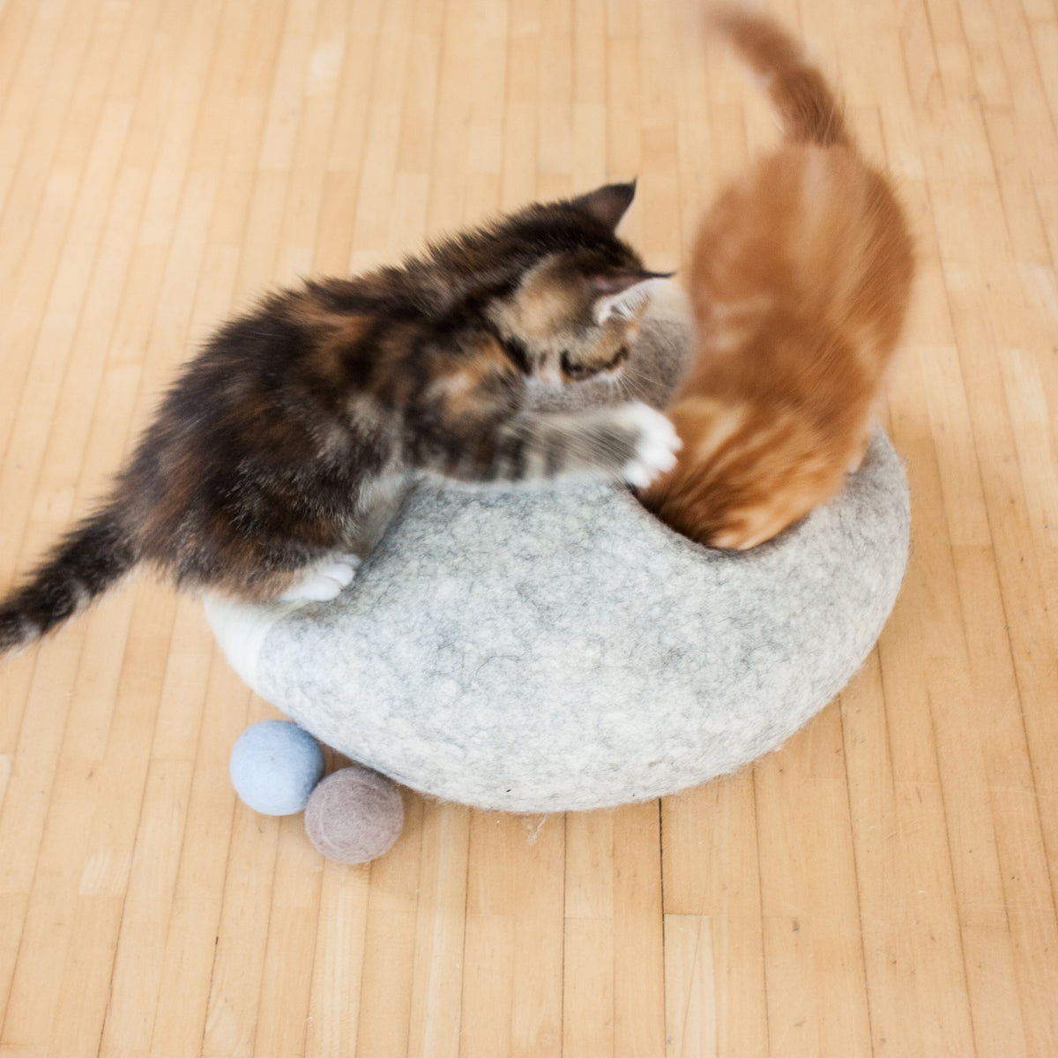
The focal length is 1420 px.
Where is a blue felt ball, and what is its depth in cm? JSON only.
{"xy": [276, 767], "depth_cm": 81.4}
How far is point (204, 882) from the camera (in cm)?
82.8
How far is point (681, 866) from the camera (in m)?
0.82
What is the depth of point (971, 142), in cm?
108.4
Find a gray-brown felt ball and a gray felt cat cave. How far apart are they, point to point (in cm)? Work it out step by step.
Gray-brown felt ball: pixel (354, 815), depth ≈ 79.2 cm
Gray felt cat cave: pixel (578, 636), depth ≈ 72.5 cm
Difference in the image plane ≈ 16.2 cm
Depth difference = 79.2 - 72.5 = 6.7 cm
Straight-line distance = sqrt(difference in the image plane^2 + depth difference^2) = sqrt(16.2^2 + 6.7^2) = 17.5 cm
